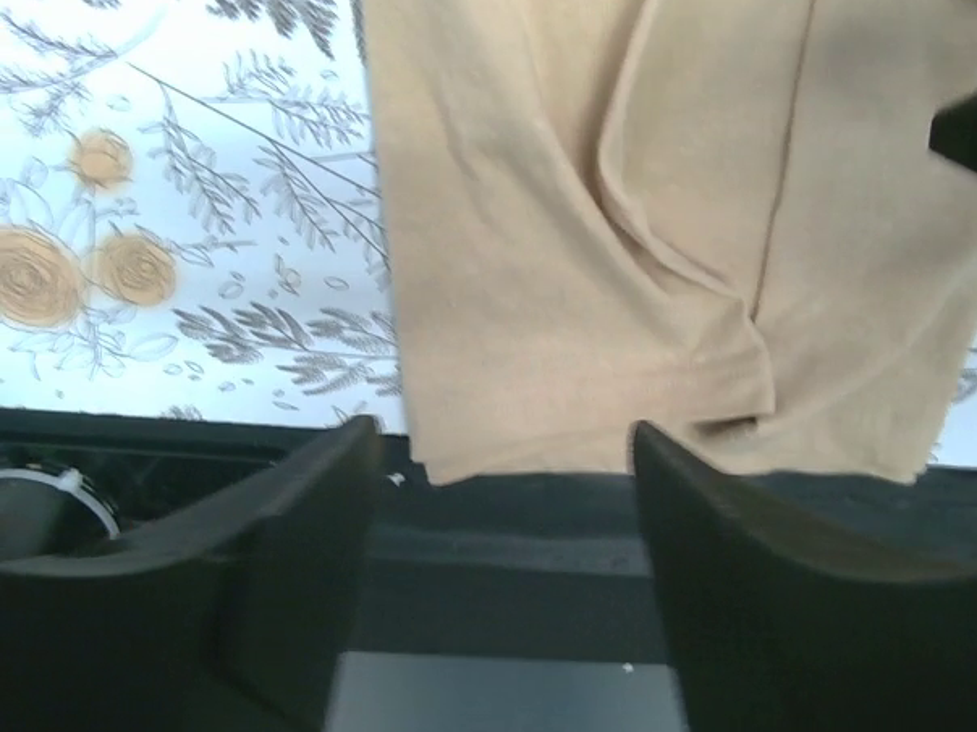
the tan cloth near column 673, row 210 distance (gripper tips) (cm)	12.4
